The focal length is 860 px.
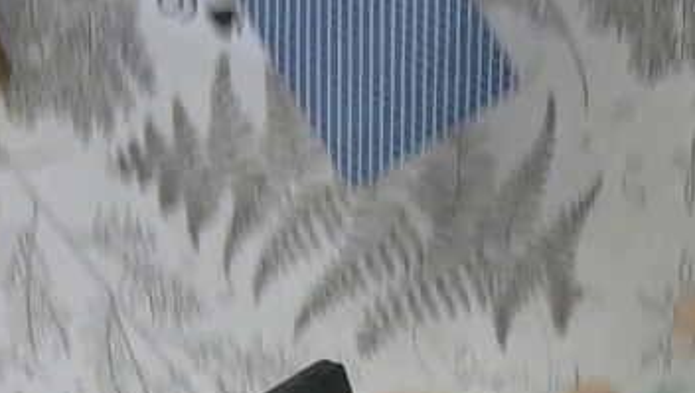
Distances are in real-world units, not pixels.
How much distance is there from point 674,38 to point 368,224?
4.25 inches

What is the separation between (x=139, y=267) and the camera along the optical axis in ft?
0.98

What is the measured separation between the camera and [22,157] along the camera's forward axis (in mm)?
309

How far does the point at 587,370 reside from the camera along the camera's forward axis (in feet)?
0.82

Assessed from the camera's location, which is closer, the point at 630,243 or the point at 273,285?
the point at 630,243

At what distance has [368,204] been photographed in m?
0.27

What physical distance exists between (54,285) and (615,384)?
7.36 inches

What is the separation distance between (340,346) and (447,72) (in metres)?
0.09

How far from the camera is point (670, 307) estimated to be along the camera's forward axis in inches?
9.50

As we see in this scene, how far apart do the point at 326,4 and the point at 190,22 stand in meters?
0.04

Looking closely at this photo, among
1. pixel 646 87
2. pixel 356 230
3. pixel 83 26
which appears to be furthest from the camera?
pixel 83 26

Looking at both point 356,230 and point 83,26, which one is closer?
point 356,230

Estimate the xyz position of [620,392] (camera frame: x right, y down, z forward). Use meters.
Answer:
(0.083, 0.059, 0.247)

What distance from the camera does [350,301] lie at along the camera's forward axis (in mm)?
274

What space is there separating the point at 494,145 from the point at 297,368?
0.314ft

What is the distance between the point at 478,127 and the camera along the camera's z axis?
259mm

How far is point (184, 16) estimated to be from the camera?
289mm

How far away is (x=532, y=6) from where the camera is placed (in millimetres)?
253

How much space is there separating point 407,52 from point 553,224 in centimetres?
6.8

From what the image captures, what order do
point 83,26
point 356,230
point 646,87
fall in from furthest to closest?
point 83,26 → point 356,230 → point 646,87

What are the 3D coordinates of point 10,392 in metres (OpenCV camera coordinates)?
(-0.111, 0.067, 0.315)

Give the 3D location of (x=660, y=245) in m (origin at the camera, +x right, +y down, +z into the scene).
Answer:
(0.092, 0.014, 0.242)
